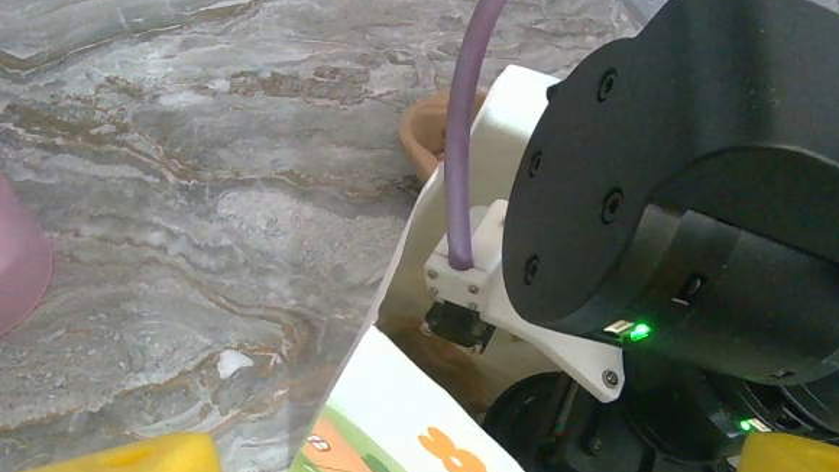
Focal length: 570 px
(1) When the pink cup at 23,243 is moved to the green light at 641,330, does it go right or left in the photo?
Solution: Right.
(2) Quick question: up or down in the image to get the gripper closer to the green light at 641,330?
Solution: Up.
(3) Looking at the pink cup at 23,243, would the green light at 641,330 have to come closer to the camera or go farther from it to end up there?
Solution: Farther.
(4) For the pink cup at 23,243 to reach the green light at 641,330, which vertical direction in the image does it need to move?
Solution: Down.
